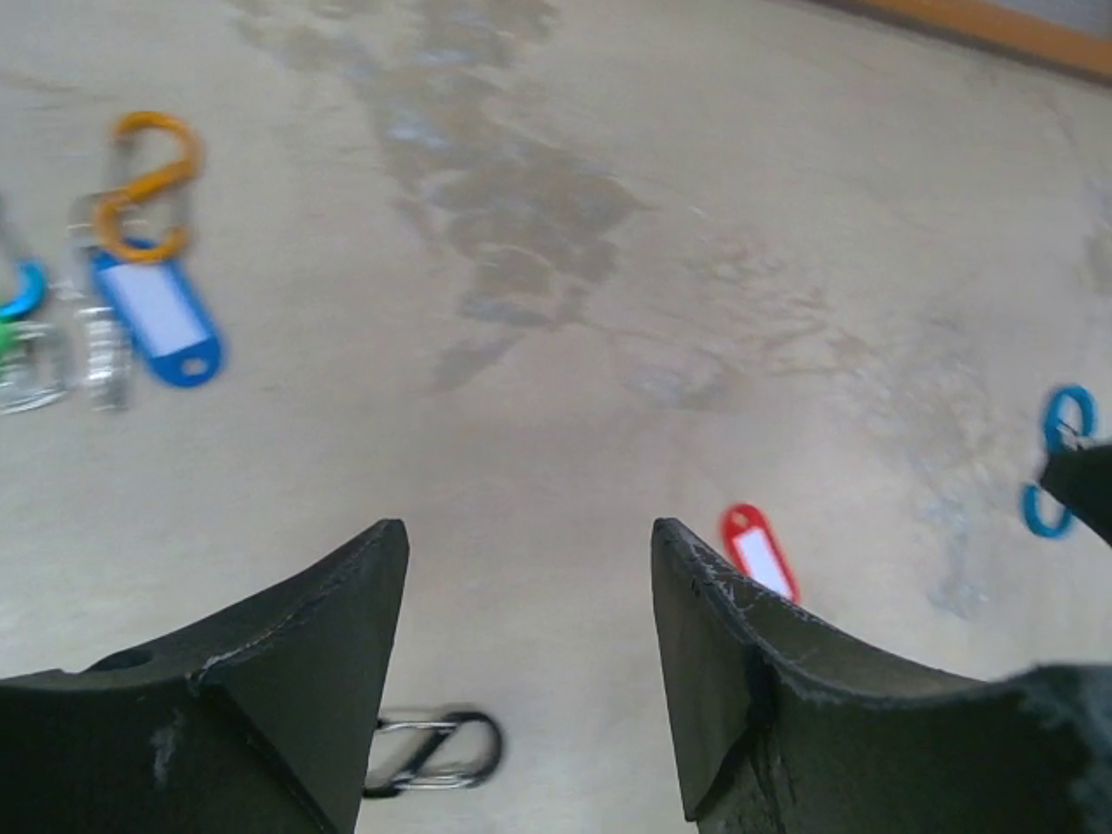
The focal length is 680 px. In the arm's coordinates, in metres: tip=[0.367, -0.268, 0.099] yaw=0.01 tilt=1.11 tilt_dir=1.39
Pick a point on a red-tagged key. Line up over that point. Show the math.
Red-tagged key: pixel (754, 551)
Spot straight below the gripper: (446, 555)
Gap right in the picture ≈ 0.122 m
Gap up in the picture ≈ 0.004 m
Picture right, in the arm's axes = (cos(yaw), sin(yaw)) = (cos(0.01), sin(0.01)) = (1.000, 0.010)
Picture up, in the arm's axes = (-sin(yaw), cos(yaw)) = (-0.010, 1.000)
Move = gap right * picture right + gap up * picture up = 0.122 * (1.000, 0.010) + 0.004 * (-0.010, 1.000) = (0.122, 0.005) m
Goal = tip + move = (0.367, -0.268) + (0.122, 0.005) = (0.489, -0.263) m
Distance to move = sqrt(0.122^2 + 0.005^2) = 0.122 m
Lined up to begin with (within 0.02 m)? 0.122 >= 0.02, so no
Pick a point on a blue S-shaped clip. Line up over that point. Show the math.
Blue S-shaped clip: pixel (1055, 426)
Spot straight below the gripper: (446, 555)
Gap right in the picture ≈ 0.319 m
Gap up in the picture ≈ 0.072 m
Picture right, in the arm's axes = (cos(yaw), sin(yaw)) = (cos(0.01), sin(0.01)) = (1.000, 0.010)
Picture up, in the arm's axes = (-sin(yaw), cos(yaw)) = (-0.010, 1.000)
Move = gap right * picture right + gap up * picture up = 0.319 * (1.000, 0.010) + 0.072 * (-0.010, 1.000) = (0.318, 0.075) m
Goal = tip + move = (0.367, -0.268) + (0.318, 0.075) = (0.685, -0.193) m
Distance to move = sqrt(0.318^2 + 0.075^2) = 0.327 m
Lined up to begin with (within 0.02 m)? 0.327 >= 0.02, so no
